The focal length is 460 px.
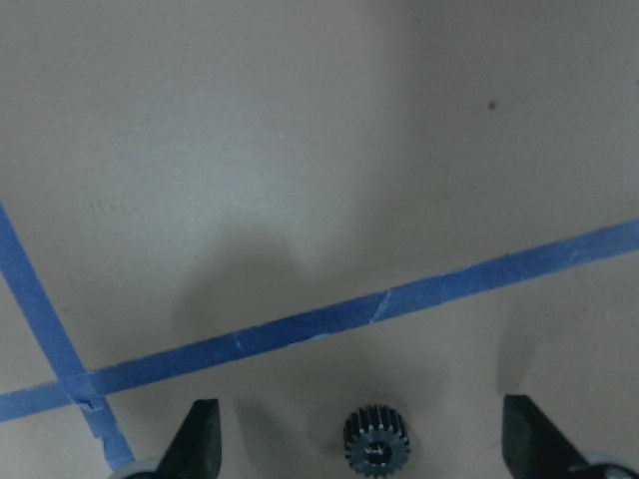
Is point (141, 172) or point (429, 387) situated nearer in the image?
point (141, 172)

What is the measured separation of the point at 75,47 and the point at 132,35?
0.052 ft

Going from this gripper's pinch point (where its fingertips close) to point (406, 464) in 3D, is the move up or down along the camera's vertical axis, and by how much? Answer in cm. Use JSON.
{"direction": "down", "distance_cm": 2.3}

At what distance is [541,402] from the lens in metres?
0.16

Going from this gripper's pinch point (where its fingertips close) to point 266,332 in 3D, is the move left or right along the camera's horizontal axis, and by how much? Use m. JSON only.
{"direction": "left", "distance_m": 0.031}

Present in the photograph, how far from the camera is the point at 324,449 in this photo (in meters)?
0.16

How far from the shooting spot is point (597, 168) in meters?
0.14

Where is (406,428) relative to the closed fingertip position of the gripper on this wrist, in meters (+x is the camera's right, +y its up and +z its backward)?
(0.017, -0.008, -0.002)

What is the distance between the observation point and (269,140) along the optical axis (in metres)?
0.13

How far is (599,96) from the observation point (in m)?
0.13

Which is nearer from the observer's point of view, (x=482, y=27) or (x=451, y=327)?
(x=482, y=27)

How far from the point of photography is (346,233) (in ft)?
0.46

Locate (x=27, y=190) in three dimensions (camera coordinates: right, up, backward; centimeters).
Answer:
(-8.7, 1.5, -13.6)

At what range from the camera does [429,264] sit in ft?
0.47

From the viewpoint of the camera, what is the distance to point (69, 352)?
0.498ft

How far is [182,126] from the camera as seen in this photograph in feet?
0.43

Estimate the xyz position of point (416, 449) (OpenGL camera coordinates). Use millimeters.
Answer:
(34, -74, -165)

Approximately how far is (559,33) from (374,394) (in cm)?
12.3

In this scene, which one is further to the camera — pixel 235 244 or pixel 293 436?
pixel 293 436

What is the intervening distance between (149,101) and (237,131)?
1.00 inches

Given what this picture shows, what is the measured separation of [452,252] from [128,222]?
99mm

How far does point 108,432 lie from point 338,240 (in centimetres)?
10.6

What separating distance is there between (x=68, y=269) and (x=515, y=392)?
5.98 inches

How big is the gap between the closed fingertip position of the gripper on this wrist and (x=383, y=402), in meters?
0.009

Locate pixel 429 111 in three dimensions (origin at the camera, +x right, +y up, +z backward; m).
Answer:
(0.030, 0.037, -0.131)
